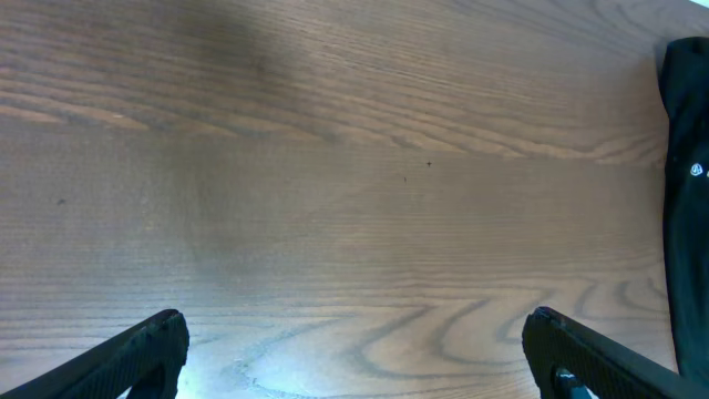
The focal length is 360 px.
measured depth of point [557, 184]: 51 cm
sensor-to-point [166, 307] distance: 30 cm
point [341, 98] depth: 39 cm
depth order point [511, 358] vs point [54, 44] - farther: point [511, 358]
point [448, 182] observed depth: 43 cm
